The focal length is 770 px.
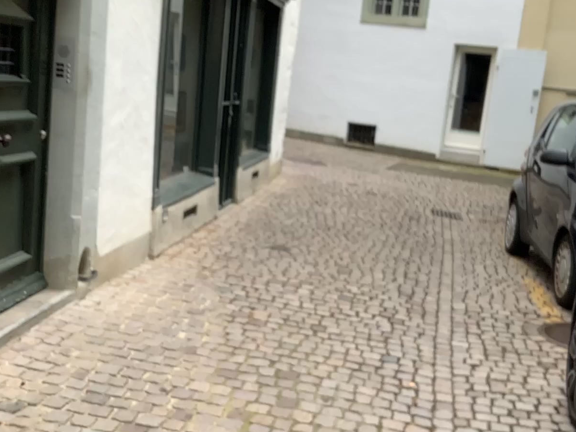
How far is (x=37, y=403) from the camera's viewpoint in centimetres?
309

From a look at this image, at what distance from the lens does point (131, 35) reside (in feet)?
16.2

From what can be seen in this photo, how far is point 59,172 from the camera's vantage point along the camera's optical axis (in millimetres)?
4320

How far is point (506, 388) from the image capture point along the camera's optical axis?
383 centimetres

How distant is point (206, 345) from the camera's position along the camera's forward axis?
13.0ft

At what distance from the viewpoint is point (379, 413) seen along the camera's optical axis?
3.40 meters

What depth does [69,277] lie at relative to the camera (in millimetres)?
4512

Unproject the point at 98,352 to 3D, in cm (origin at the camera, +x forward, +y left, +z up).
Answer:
(368, 89, -65)

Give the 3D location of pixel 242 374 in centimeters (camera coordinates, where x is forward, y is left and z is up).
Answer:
(365, 21, -75)

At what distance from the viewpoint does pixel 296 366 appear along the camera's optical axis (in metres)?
3.83

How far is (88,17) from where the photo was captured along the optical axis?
433 centimetres
